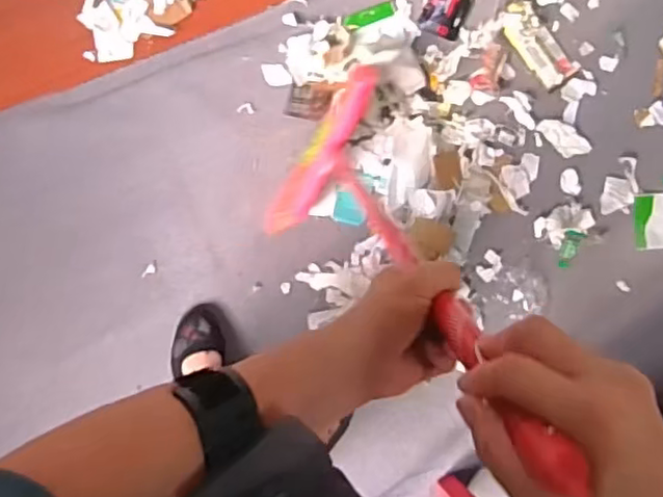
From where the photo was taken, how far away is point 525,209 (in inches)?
55.98

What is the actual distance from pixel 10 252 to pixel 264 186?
19.59 inches

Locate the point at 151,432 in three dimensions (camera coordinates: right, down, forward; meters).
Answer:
(-0.093, 0.094, 0.355)

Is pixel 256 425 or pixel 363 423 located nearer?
pixel 256 425

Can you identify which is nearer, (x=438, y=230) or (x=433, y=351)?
(x=433, y=351)

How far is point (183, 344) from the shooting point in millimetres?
1295

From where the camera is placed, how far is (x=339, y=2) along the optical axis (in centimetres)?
134.6

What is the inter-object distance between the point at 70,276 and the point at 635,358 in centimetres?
122.4

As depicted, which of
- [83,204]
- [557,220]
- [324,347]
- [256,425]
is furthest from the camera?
[557,220]

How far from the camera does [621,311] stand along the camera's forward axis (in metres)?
1.489

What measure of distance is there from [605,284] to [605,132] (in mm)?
339

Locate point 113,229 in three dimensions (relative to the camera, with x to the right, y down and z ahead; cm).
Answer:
(-42.8, -4.2, 130.5)

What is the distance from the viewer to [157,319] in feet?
4.324

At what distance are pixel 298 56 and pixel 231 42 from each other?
14.3 cm

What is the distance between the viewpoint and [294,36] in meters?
1.315

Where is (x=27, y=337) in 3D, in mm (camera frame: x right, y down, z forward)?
(-576, 164, 1280)

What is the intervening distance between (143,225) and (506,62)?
0.844 m

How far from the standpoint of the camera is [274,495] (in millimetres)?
345

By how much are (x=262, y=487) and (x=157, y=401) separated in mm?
75

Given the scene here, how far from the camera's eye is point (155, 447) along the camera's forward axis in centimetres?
35.1

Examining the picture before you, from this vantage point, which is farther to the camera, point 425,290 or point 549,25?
point 549,25

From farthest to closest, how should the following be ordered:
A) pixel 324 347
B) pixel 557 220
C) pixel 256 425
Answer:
pixel 557 220, pixel 324 347, pixel 256 425

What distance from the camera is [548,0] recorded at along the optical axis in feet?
4.689
